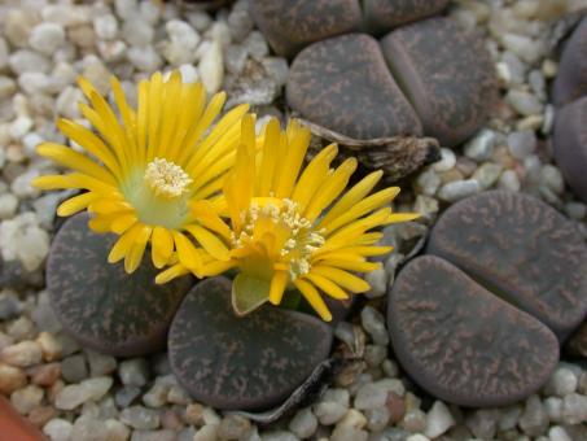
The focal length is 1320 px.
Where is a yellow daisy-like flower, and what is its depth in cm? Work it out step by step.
Pixel: (294, 222)
Edge pixels: (196, 209), (416, 217)
Apparent span = √((416 − 196)² + (217 − 209)²) = 220 px
Physical span ≈ 2.9 cm
Distance = focal length × physical span ÷ apparent span = 1320 × 2.9 ÷ 220 = 17.4 cm
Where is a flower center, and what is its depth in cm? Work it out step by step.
Pixel: (280, 234)
Edge pixels: (244, 212), (311, 254)
Apparent span = √((311 − 244)² + (254 − 212)²) = 79 px
Physical span ≈ 1.1 cm
Distance = focal length × physical span ÷ apparent span = 1320 × 1.1 ÷ 79 = 18.4 cm
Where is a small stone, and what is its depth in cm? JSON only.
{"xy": [82, 392], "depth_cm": 19.2}
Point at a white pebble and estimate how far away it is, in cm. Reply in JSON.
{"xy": [211, 68], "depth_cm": 21.6}
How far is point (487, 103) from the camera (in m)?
0.213
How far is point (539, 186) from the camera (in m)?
0.214
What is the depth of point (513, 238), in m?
0.198
